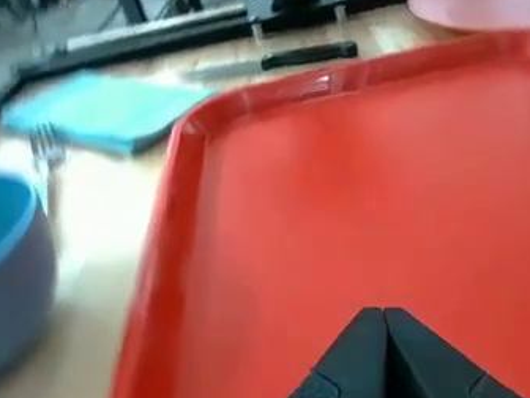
Query: For the tray seen at (480, 180), what's the left/right correction for the gripper?
Result: right: 8.0 cm
Query: How far past the fingertips, in the pointing direction, is the tray seen at (480, 180)?
Result: 23.2 cm
